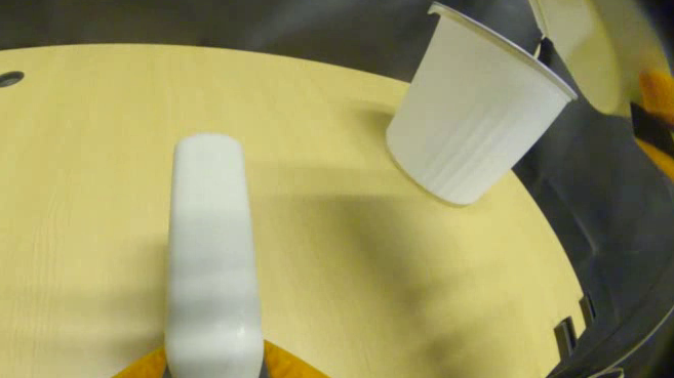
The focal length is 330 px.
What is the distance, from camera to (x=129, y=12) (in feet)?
1.438

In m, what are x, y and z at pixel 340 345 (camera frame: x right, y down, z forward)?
(0.014, 0.158, 0.270)

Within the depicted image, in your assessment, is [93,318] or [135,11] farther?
[135,11]

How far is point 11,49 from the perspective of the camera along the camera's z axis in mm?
349

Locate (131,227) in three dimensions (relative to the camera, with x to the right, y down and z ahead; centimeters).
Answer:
(-18.8, 4.2, 25.9)

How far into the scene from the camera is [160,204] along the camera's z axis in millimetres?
291

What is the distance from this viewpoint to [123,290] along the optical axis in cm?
21.7

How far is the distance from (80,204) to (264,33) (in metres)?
0.539

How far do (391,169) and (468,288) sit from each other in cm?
23.0

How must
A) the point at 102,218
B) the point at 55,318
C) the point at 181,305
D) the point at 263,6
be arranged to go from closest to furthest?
the point at 181,305 < the point at 55,318 < the point at 102,218 < the point at 263,6

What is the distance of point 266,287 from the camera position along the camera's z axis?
281mm

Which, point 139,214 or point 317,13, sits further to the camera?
point 317,13

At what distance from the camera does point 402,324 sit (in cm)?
31.7

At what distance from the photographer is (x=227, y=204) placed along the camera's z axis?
132 millimetres

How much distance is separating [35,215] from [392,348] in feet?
1.269

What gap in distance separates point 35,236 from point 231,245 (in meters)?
0.242

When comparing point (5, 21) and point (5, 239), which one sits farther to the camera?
point (5, 21)

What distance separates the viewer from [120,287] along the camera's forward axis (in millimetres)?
217

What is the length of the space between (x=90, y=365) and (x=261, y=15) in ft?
2.262

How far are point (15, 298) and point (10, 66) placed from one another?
508mm

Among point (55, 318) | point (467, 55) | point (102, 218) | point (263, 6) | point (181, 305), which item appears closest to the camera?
point (181, 305)

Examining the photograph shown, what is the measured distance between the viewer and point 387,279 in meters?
0.351

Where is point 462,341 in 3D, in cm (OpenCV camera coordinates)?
(16.9, 19.4, 33.6)
